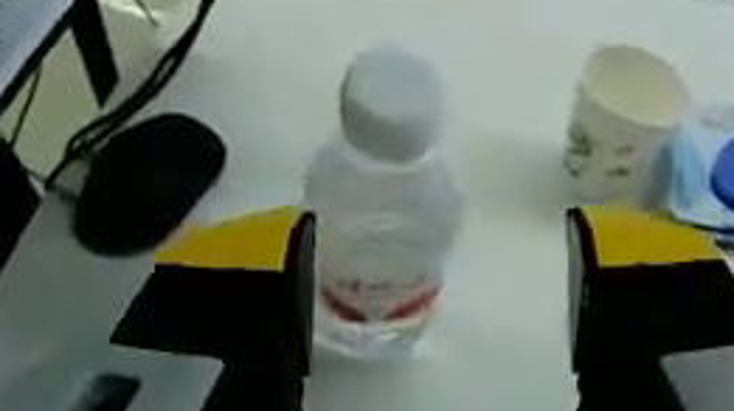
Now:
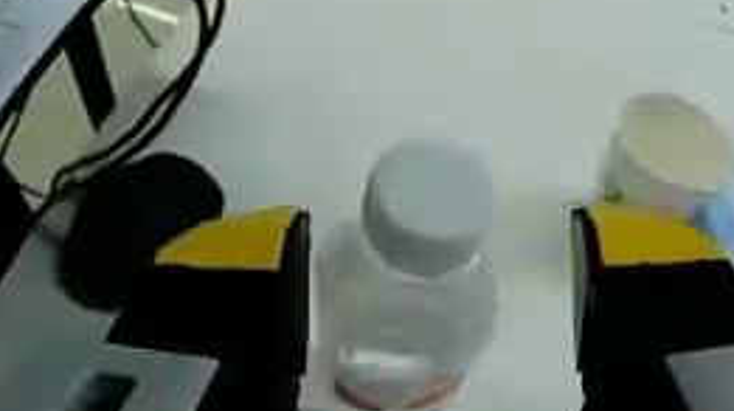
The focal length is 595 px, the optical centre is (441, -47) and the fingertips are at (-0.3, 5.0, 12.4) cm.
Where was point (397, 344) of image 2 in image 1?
[378, 246]
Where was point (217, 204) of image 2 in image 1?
[221, 158]
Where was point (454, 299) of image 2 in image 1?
[430, 192]
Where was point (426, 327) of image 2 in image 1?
[404, 227]
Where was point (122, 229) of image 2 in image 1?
[131, 189]
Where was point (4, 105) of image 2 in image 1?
[32, 53]
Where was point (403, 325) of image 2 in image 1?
[383, 225]
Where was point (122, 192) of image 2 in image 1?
[131, 155]
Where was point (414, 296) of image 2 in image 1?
[392, 192]
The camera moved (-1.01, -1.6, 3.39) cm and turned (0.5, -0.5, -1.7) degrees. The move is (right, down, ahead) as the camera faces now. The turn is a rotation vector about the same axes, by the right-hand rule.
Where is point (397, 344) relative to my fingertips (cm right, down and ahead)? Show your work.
Match in image 1: (378, 246)
Lens distortion: too large to triangulate
Estimated depth: about 13.4 cm
Right of the camera: about -1.2 cm
Down from the camera: about 10.5 cm
From the fingertips = (right, down, depth) - fingertips = (-1.2, 10.5, 13.4) - (-0.3, 5.0, 12.4) = (-0.9, 5.5, 1.0) cm
Between the fingers? no
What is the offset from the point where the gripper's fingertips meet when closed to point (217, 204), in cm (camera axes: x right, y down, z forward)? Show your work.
Match in image 1: (221, 158)
Lens distortion: too large to triangulate
Estimated depth: about 28.0 cm
Right of the camera: about -11.9 cm
Down from the camera: about 13.3 cm
From the fingertips = (right, down, depth) - fingertips = (-11.9, 13.3, 28.0) - (-0.3, 5.0, 12.4) = (-11.6, 8.3, 15.6) cm
Between the fingers? no
